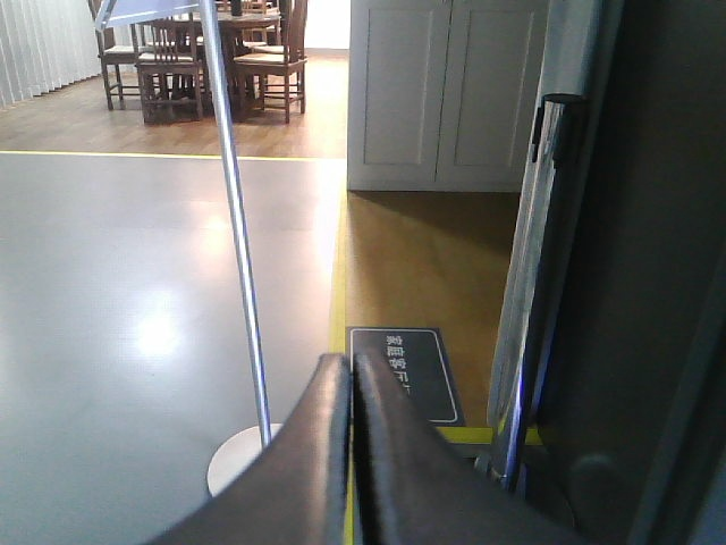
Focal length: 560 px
depth separation pixel (629, 38) to pixel (283, 276) - 1.2 m
pixel (613, 203) depth estimate - 1.0 m
range to pixel (47, 227) - 2.4 m
pixel (490, 275) camera distance - 2.1 m
viewer distance to pixel (210, 263) - 2.2 m
range pixel (629, 38) to pixel (47, 227) - 2.3 m
pixel (78, 253)–pixel (613, 203) distance - 2.0 m
